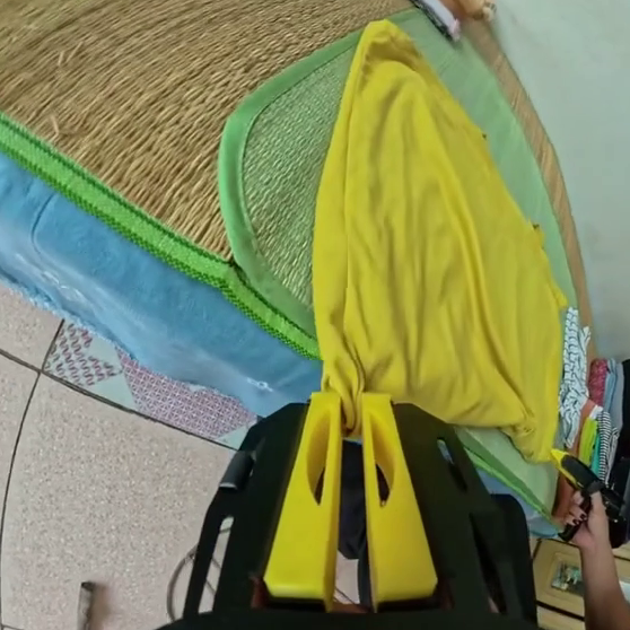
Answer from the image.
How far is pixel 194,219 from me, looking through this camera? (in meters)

0.180

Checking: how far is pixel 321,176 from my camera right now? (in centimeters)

24.3

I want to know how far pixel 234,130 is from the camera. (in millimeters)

198

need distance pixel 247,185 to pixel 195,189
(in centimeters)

3.3

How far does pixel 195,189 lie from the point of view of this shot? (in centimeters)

18.4

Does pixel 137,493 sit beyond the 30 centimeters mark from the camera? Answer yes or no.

Yes.

